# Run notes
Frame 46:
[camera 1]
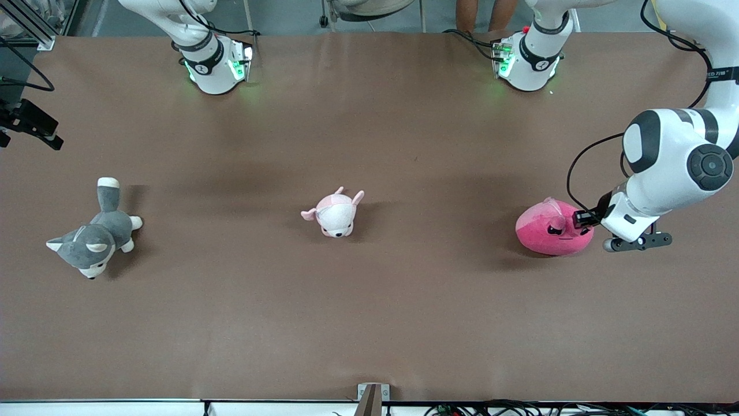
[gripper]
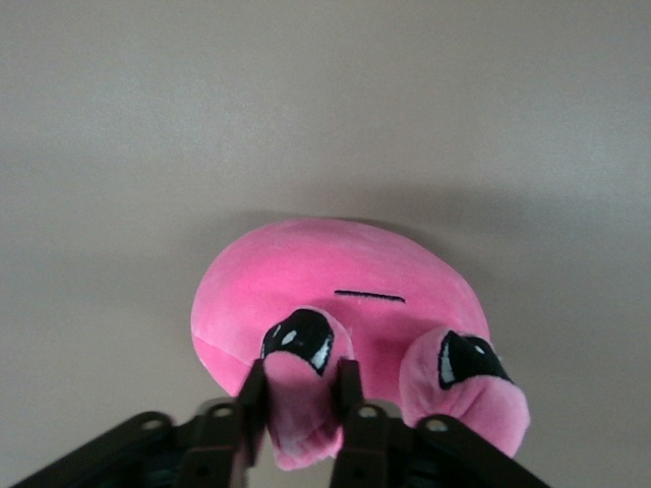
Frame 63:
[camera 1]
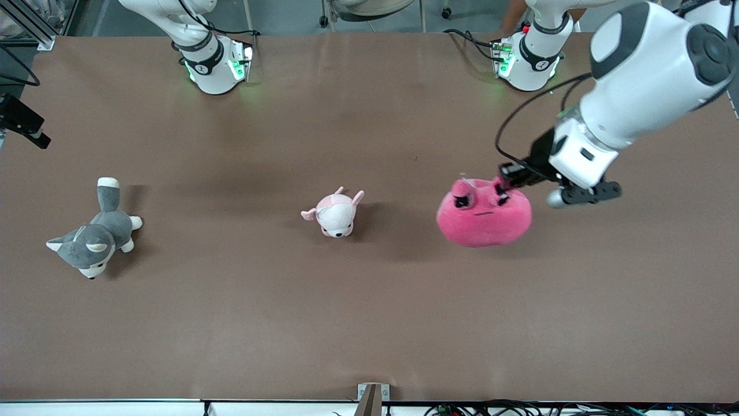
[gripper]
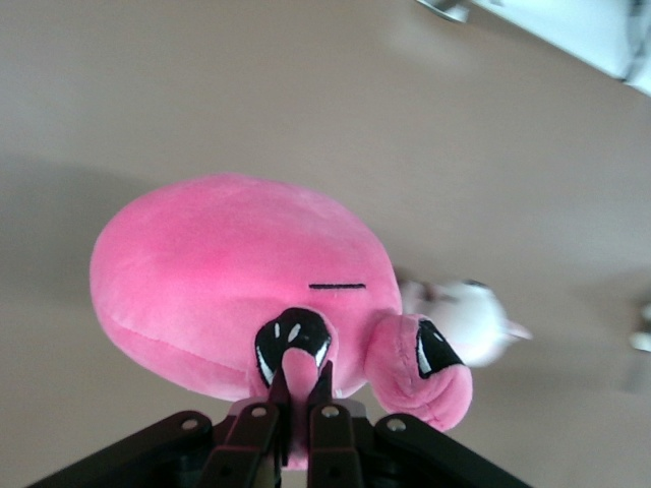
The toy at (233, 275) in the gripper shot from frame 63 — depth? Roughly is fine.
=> 7 inches from the camera.
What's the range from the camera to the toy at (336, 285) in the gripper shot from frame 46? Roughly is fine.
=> Close to 8 inches.
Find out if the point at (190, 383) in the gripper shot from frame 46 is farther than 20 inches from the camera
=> no
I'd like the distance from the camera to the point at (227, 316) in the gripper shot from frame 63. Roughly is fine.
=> About 7 inches.
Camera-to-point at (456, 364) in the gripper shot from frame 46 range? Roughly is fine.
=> Approximately 6 inches.
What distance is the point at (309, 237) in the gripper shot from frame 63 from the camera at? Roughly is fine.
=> Approximately 8 inches.
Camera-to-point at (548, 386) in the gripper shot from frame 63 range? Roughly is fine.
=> It's 31 inches away.
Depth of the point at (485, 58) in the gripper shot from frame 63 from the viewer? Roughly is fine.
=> 23 inches or so.
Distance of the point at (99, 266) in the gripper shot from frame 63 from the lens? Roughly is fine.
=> Looks like 7 inches.
